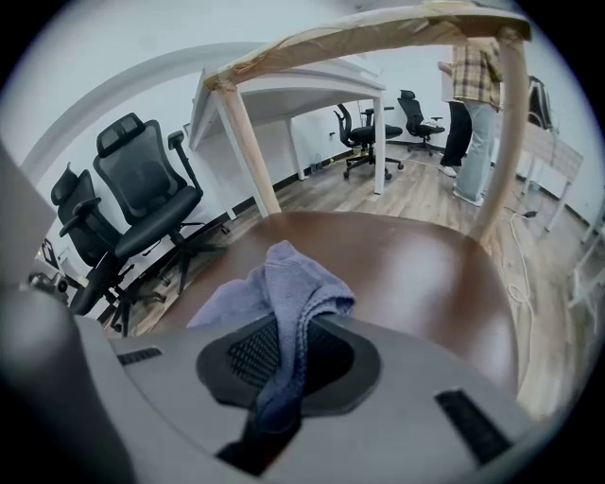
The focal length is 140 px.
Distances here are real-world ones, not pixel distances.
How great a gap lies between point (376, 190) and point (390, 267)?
1.095 m

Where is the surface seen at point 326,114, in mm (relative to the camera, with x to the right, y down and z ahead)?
(397, -1616, 1435)

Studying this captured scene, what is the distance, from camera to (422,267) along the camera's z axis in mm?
114

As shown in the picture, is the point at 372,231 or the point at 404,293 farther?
the point at 372,231

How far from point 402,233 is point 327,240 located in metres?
0.096

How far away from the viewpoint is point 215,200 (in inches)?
44.61

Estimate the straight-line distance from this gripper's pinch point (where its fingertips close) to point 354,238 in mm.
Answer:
116

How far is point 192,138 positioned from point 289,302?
3.456ft

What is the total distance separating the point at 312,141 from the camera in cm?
149.7

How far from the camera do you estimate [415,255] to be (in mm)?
126

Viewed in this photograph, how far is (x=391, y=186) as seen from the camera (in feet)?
3.416

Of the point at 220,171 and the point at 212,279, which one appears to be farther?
the point at 220,171

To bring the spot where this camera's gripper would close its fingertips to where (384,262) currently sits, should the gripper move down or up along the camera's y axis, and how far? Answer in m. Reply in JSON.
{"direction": "up", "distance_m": 0.033}

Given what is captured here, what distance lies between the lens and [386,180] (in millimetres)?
1153

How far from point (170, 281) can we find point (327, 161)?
215.3cm

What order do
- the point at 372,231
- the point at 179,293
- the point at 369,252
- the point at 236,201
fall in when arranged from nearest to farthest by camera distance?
the point at 369,252 → the point at 372,231 → the point at 179,293 → the point at 236,201

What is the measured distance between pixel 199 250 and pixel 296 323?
0.971m

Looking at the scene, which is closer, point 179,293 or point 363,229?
point 363,229

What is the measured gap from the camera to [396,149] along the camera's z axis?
6.296 ft

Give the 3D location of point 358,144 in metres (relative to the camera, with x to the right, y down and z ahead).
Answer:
(0.654, -1.015, 1.234)

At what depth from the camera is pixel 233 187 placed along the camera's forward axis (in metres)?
1.186

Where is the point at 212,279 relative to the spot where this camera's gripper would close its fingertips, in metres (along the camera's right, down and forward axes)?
(-0.108, -0.002, 0.073)

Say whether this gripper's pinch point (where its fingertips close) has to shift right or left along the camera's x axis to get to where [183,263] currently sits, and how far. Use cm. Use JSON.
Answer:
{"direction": "left", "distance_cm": 67.5}

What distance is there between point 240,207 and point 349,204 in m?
0.971

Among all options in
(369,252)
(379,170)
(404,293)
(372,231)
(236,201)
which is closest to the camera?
(404,293)

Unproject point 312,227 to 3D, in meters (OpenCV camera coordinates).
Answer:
(0.025, -0.022, 0.207)

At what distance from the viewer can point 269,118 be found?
1.076m
